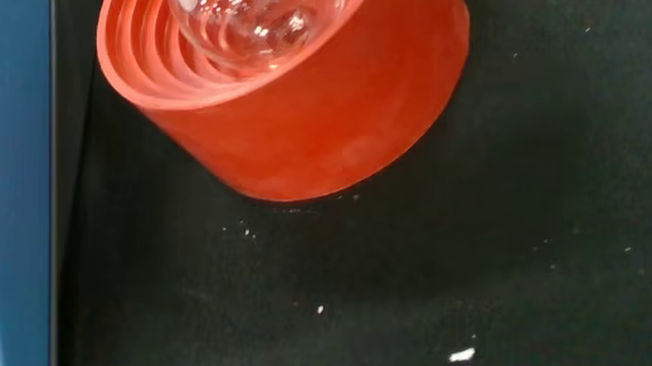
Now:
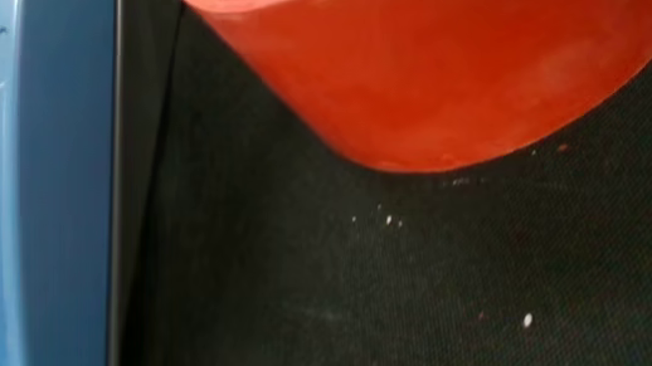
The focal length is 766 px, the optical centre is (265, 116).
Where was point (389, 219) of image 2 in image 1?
[247, 232]
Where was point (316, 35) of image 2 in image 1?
[201, 126]
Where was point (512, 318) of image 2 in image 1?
[312, 308]
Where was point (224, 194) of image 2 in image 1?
[133, 197]
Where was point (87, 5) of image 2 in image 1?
[31, 50]
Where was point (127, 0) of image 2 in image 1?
[60, 37]
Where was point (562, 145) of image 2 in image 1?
[356, 195]
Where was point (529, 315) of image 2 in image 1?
[321, 306]
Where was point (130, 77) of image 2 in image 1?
[63, 103]
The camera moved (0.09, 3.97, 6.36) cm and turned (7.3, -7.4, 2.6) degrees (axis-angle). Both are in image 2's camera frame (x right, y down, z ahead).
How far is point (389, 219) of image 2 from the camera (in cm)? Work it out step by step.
In image 1: (247, 232)
Lens distortion: small
Without the rotation = (247, 232) rotated by (-7.3, 7.4, -2.6) degrees = (355, 334)
Shift in y = 334 - 219 = 115 px
Pixels from centre = 334 - 116 = 218 px
Depth = (focal length × move down - pixels from centre × move ahead) / shift = (766 × 3.97 - 218 × 6.36) / 115 = (3041.02 - 1386.48) / 115 = 1654.54 / 115 = 14.4 cm
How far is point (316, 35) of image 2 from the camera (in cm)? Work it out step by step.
In image 1: (201, 126)
Lens distortion: small
Without the rotation = (201, 126) rotated by (-7.3, 7.4, -2.6) degrees = (303, 225)
Shift in y = 225 - 35 = 190 px
Pixels from centre = 225 - 116 = 109 px
Depth = (focal length × move down - pixels from centre × move ahead) / shift = (766 × 3.97 - 109 × 6.36) / 190 = (3041.02 - 693.24) / 190 = 2347.78 / 190 = 12.4 cm
